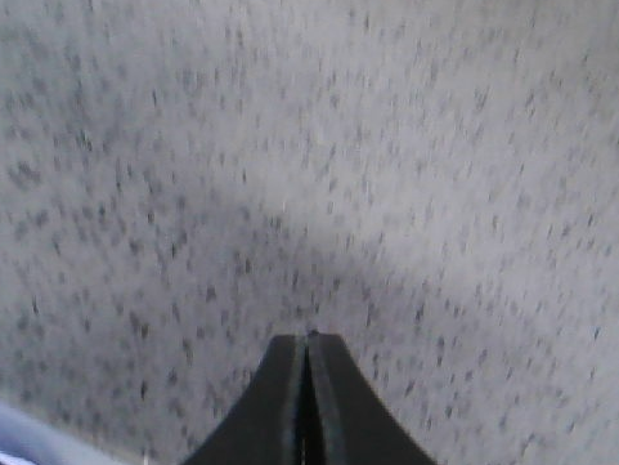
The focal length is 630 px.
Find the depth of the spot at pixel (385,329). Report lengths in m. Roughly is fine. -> Somewhere near 0.18 m.
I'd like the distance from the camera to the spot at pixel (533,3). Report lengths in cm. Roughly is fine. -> The depth is 24 cm.
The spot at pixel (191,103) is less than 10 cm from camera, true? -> nope
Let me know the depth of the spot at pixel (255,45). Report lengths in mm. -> I'd estimate 200 mm.
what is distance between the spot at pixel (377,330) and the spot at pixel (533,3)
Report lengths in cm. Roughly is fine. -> Somewhere around 14 cm.
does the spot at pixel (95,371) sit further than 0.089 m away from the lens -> yep
